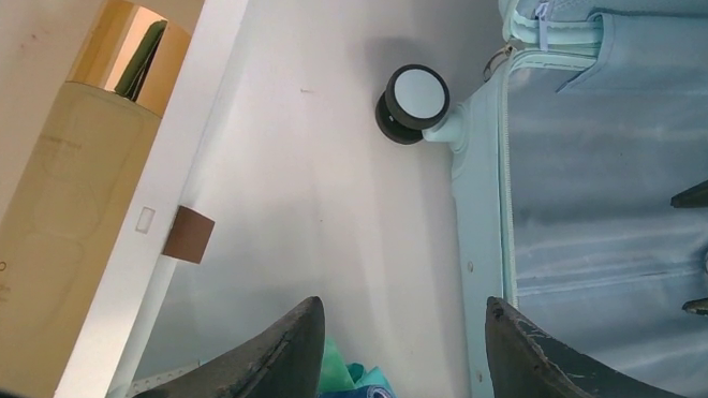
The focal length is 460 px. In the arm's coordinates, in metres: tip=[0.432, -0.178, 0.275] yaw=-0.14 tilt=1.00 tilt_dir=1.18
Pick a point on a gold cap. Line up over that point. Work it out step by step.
Gold cap: at (98, 45)
Going straight down, the gripper lands at: (298, 293)
Offset right in the picture ≈ -0.106 m
Offset up in the picture ≈ 0.104 m
Picture right, in the arm's axes = (cos(yaw), sin(yaw)) = (cos(-0.14), sin(-0.14)) = (0.990, -0.140)
Picture up, in the arm's axes = (-sin(yaw), cos(yaw)) = (0.140, 0.990)
Move = offset right × picture right + offset up × picture up = -0.106 × (0.990, -0.140) + 0.104 × (0.140, 0.990) = (-0.090, 0.118) m
Target = tip + move = (0.432, -0.178) + (-0.090, 0.118) = (0.342, -0.060) m
Distance to move = √((-0.090)² + 0.118²) = 0.148 m
Already lined up (within 0.02 m)? 0.148 ≥ 0.02, so no
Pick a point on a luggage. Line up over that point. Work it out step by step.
Luggage: at (618, 207)
Going straight down, the gripper lands at: (298, 293)
Offset right in the picture ≈ 0.340 m
Offset up in the picture ≈ 0.088 m
Picture right, in the arm's axes = (cos(yaw), sin(yaw)) = (cos(-0.14), sin(-0.14)) = (0.990, -0.140)
Picture up, in the arm's axes = (-sin(yaw), cos(yaw)) = (0.140, 0.990)
Move = offset right × picture right + offset up × picture up = 0.340 × (0.990, -0.140) + 0.088 × (0.140, 0.990) = (0.349, 0.040) m
Target = tip + move = (0.432, -0.178) + (0.349, 0.040) = (0.781, -0.138) m
Distance to move = √(0.349² + 0.040²) = 0.351 m
Already lined up (within 0.02 m)? 0.351 ≥ 0.02, so no
